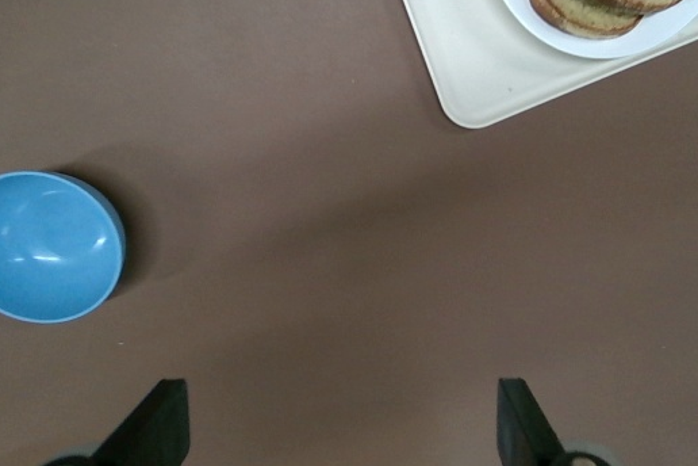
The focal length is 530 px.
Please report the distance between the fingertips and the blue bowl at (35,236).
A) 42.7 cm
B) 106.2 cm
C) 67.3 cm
A
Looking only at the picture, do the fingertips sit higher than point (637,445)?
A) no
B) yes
B
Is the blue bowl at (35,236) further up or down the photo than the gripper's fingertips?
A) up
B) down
A
